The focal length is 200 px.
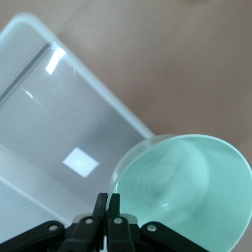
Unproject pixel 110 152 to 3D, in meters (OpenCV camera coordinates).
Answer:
(-0.026, 0.042, 0.325)

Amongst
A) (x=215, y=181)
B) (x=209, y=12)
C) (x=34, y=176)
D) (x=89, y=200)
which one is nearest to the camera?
(x=215, y=181)

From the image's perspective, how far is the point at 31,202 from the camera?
1.097 ft

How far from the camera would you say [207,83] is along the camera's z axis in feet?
1.019

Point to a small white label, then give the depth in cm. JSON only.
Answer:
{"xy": [80, 162], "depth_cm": 32.4}

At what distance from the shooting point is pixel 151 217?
0.735ft

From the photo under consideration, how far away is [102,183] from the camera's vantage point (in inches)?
13.45

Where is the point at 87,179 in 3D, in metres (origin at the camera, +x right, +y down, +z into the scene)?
(-0.065, 0.089, 0.335)

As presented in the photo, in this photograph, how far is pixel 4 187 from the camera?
31.8 cm

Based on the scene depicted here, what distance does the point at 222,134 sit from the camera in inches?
13.52

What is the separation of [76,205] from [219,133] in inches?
10.72

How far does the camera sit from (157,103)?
1.018 ft

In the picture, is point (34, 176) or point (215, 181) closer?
point (215, 181)

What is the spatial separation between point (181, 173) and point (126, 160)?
7.9 centimetres

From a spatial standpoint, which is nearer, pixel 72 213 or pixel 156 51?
pixel 156 51

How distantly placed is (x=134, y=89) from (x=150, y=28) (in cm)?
8.5

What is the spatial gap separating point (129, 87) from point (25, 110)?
15.2 centimetres

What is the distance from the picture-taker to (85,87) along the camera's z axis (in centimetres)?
28.7
